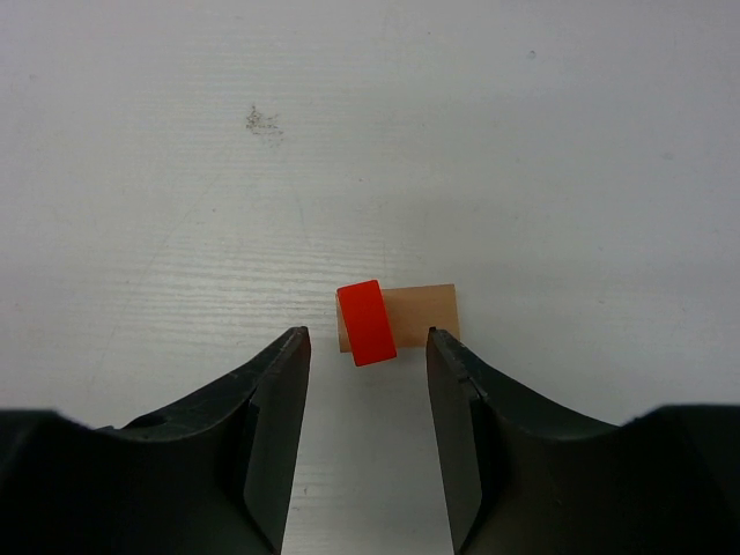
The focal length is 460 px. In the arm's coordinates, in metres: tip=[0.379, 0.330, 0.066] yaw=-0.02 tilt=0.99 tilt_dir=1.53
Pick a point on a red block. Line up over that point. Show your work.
Red block: at (361, 300)
Spot straight below the gripper: (366, 339)
Error right in the picture ≈ -0.002 m
Error up in the picture ≈ 0.012 m
Picture right, in the arm's axes = (cos(yaw), sin(yaw)) = (cos(-0.02), sin(-0.02)) = (1.000, -0.020)
Picture up, in the arm's axes = (-sin(yaw), cos(yaw)) = (0.020, 1.000)
Move = error right · picture right + error up · picture up = -0.002 · (1.000, -0.020) + 0.012 · (0.020, 1.000) = (-0.002, 0.012) m
New position = tip + move = (0.379, 0.330) + (-0.002, 0.012) = (0.377, 0.342) m
Distance to move = √((-0.002)² + 0.012²) = 0.012 m
Lined up before the move (within 0.02 m)? 0.012 < 0.02, so yes
